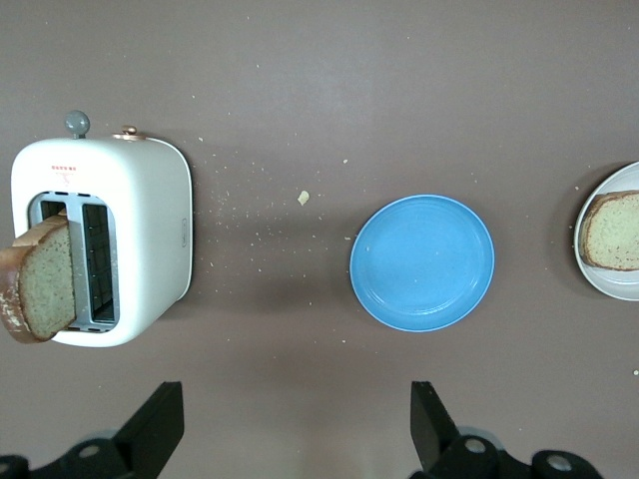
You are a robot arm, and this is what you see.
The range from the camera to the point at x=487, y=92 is 0.496 m.
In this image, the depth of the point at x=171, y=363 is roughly 0.603 m.
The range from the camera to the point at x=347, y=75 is 0.494 m.
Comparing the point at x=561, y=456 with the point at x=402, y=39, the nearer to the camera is the point at x=561, y=456.
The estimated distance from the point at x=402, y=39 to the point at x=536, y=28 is 0.166 m.
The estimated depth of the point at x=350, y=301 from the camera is 0.571 m.
